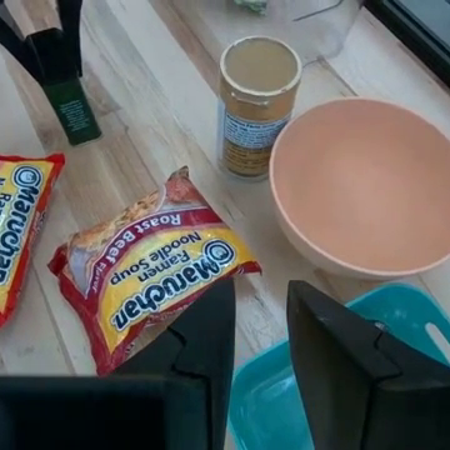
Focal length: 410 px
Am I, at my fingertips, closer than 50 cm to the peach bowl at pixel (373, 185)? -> yes
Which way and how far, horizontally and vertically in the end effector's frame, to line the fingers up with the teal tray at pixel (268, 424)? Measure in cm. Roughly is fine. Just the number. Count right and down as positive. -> +2, +17
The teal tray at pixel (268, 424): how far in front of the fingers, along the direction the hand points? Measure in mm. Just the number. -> 113
